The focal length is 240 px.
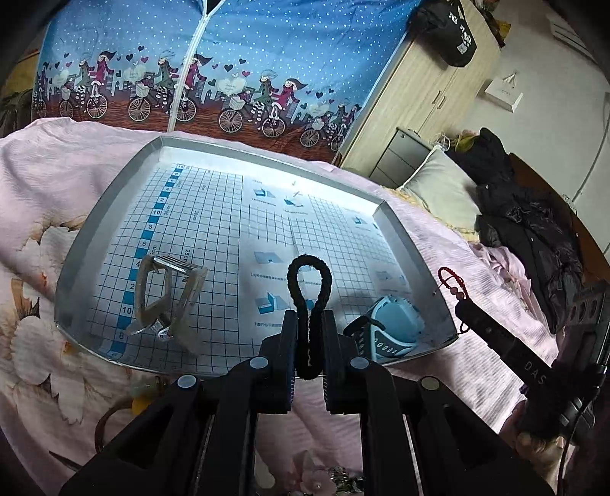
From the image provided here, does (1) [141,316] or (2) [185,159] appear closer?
(1) [141,316]

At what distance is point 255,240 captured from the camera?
215 millimetres

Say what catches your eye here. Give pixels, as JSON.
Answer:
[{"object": "clear clip", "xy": [168, 301]}]

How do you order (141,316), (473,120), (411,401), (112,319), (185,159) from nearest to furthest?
(411,401)
(141,316)
(112,319)
(185,159)
(473,120)

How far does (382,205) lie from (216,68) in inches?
28.05

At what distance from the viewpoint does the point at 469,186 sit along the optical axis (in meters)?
0.71

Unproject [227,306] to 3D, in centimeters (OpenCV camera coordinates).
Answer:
(-5.7, 3.6, 16.1)

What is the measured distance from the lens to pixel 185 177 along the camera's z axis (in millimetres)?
229

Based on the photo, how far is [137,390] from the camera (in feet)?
0.31

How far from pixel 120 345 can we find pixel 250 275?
0.12 metres

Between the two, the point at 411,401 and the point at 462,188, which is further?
the point at 462,188

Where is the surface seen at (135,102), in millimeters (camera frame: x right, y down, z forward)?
(-600, -541, 516)

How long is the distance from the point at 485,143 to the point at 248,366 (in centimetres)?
129.6

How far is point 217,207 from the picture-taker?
0.22 metres

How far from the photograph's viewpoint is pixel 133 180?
0.18 metres

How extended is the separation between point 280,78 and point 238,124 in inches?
9.25

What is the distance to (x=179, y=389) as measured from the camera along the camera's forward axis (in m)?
0.06

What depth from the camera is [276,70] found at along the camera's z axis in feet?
2.04
